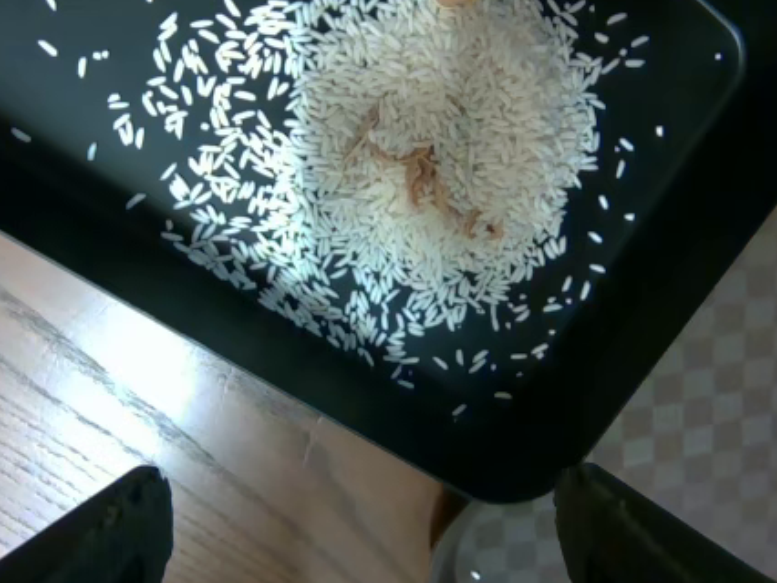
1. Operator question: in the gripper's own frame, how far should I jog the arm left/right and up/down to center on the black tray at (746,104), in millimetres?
Right: 132mm and up: 40mm
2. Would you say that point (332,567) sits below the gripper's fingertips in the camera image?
Yes
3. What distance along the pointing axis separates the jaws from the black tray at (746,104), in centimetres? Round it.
14cm
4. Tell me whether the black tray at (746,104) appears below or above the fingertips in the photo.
Above
